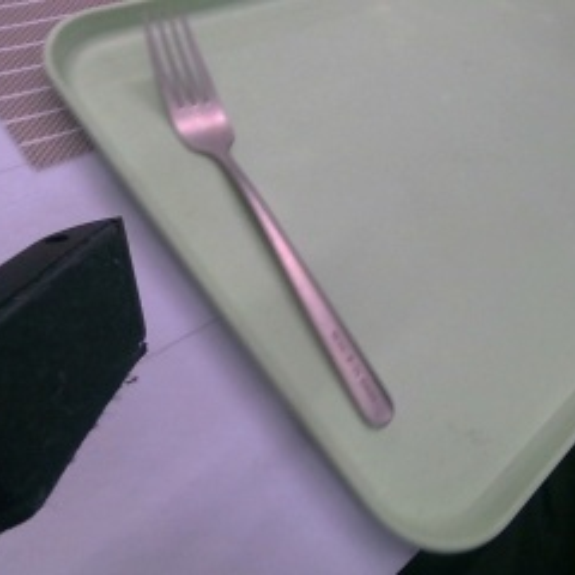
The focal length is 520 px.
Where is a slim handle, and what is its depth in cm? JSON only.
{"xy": [360, 379], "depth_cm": 19.1}
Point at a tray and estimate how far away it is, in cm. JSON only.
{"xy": [482, 147], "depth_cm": 27.3}
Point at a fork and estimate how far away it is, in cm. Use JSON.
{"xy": [202, 125], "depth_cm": 22.5}
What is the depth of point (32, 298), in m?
0.064
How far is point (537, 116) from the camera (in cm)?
29.9
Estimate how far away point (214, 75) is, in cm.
24.1
